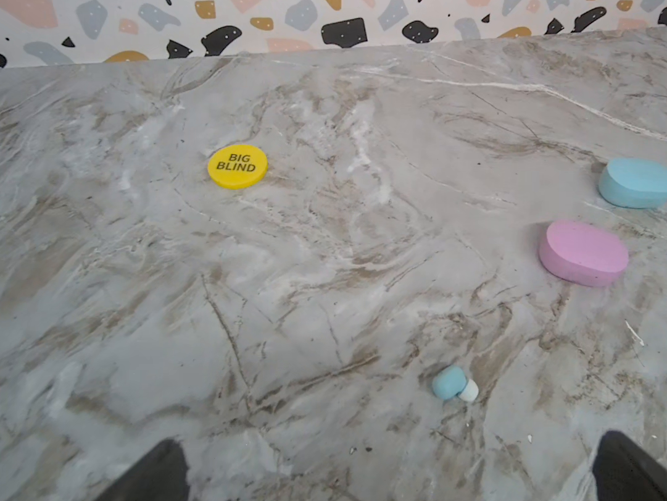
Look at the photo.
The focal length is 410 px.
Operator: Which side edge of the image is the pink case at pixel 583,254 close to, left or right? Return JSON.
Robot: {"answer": "right"}
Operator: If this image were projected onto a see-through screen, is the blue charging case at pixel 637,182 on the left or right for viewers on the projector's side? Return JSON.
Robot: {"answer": "right"}
